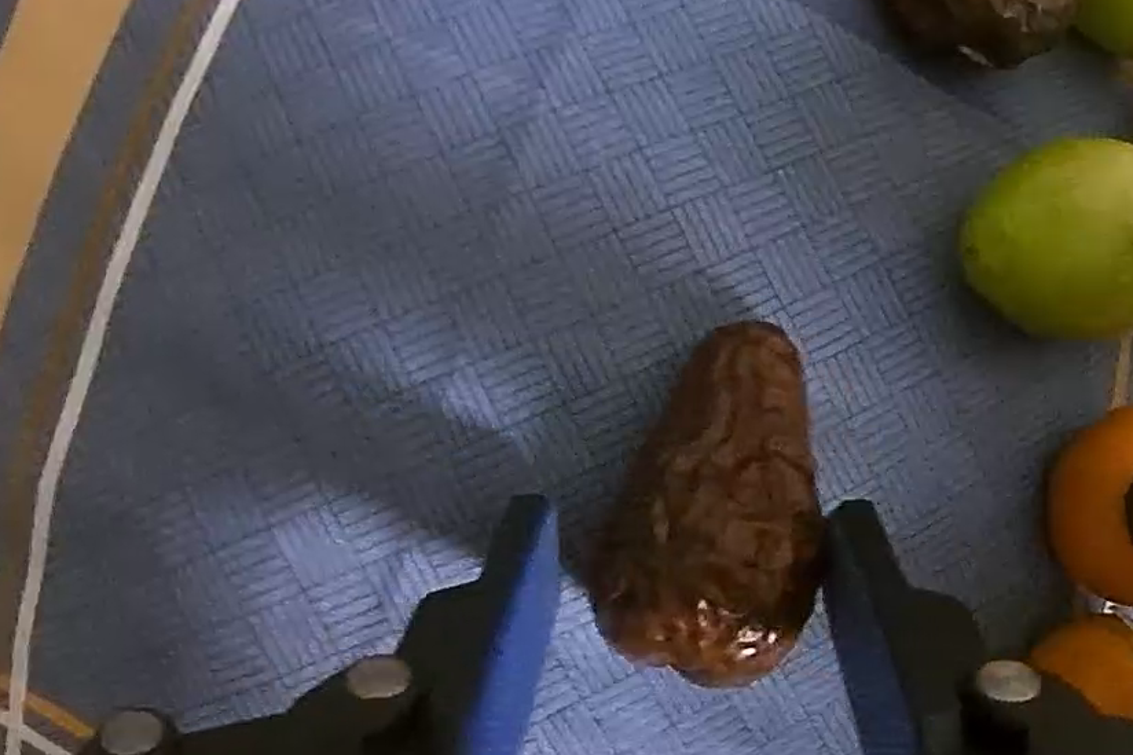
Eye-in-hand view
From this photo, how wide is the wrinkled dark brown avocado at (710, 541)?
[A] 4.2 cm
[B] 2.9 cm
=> [B]
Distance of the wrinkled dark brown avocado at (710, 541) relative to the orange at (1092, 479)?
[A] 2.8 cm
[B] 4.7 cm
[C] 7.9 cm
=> [C]
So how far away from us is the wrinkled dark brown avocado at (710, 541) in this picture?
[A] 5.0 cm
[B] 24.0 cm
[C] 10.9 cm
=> [C]
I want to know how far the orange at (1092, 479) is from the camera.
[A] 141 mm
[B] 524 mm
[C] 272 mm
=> [A]
